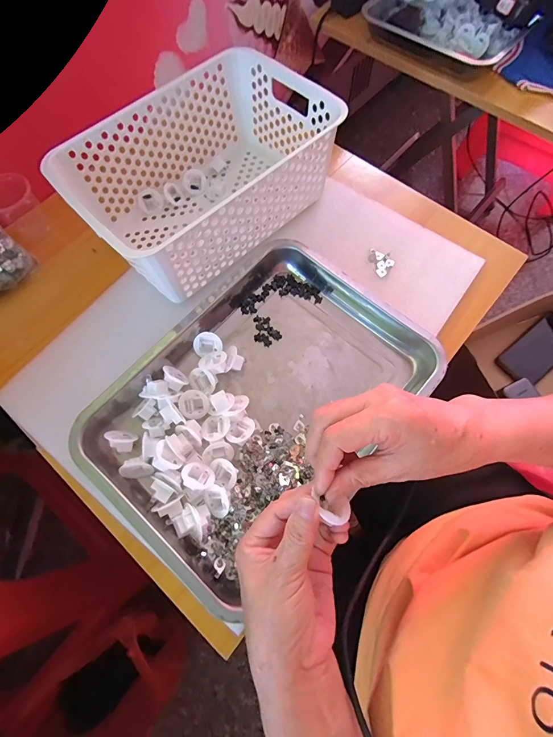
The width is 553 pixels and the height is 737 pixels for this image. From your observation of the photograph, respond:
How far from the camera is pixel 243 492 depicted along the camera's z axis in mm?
373

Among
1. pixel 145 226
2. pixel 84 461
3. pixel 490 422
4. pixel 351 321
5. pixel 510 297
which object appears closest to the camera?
pixel 490 422

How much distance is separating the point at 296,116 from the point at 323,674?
2.056 ft

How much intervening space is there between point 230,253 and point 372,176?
0.293 metres

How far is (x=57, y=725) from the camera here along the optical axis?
890 millimetres

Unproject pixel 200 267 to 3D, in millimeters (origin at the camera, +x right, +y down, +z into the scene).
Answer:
(-96, -127, 429)

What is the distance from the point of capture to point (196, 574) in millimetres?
329

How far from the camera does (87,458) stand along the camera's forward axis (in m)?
0.364

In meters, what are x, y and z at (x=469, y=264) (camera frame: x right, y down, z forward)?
(0.277, -0.150, 0.487)

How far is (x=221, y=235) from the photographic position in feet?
1.344

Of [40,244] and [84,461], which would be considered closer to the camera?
[84,461]

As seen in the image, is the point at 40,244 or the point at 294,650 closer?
the point at 294,650

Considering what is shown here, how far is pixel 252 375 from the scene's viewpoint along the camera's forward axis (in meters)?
0.430

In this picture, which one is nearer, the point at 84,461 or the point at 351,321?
the point at 84,461

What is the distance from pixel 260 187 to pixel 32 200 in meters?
0.365

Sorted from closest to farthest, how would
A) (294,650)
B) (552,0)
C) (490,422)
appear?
(294,650) → (490,422) → (552,0)

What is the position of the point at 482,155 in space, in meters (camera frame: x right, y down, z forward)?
(0.717, -0.742, 1.183)

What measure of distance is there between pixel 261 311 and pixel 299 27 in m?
0.706

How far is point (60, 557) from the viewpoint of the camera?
1.034m

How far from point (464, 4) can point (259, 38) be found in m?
0.399

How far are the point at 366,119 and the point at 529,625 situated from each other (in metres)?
1.629

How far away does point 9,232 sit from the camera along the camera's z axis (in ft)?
1.657

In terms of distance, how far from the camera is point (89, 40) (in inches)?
20.49
